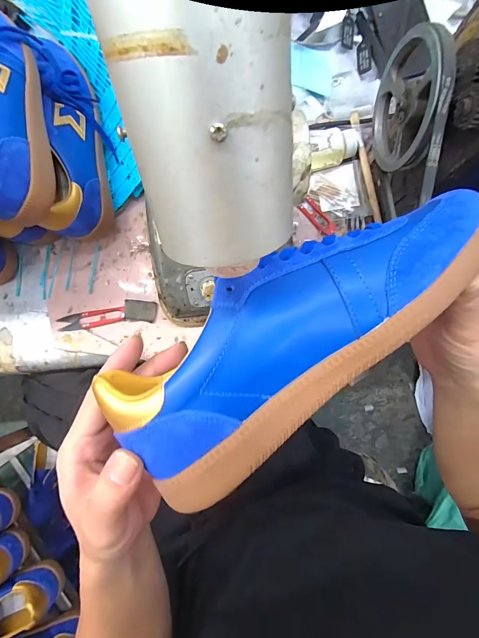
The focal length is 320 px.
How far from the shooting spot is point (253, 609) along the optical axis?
0.295 meters

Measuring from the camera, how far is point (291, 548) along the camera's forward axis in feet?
1.065

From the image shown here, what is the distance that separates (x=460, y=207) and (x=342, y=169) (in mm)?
339

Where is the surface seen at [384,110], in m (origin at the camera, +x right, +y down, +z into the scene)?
(0.166, -0.238, 0.362)

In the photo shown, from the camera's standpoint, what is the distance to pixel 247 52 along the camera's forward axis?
8.1 cm

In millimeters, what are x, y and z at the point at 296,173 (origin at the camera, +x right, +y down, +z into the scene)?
(51, -131, 286)

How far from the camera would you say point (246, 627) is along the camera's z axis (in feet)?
0.926

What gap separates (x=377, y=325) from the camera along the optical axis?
6.47 inches

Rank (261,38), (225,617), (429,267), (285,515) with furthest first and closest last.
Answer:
1. (285,515)
2. (225,617)
3. (429,267)
4. (261,38)

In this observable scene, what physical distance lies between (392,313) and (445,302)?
2.6 centimetres

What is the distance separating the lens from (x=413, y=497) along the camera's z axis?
1082mm

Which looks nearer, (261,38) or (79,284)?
(261,38)

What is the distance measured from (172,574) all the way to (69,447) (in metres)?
0.326

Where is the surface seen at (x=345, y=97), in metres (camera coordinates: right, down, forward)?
(0.162, -0.340, 0.485)

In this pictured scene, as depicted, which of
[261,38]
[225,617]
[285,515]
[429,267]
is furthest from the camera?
[285,515]

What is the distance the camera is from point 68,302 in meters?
0.450

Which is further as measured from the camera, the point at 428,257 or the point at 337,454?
the point at 337,454

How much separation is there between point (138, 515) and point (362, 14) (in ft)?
2.331

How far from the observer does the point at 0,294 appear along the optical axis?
1.483 ft

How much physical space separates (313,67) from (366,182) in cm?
20.3

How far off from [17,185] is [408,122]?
0.384m

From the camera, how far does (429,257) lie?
6.39 inches

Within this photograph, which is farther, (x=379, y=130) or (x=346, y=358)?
(x=379, y=130)
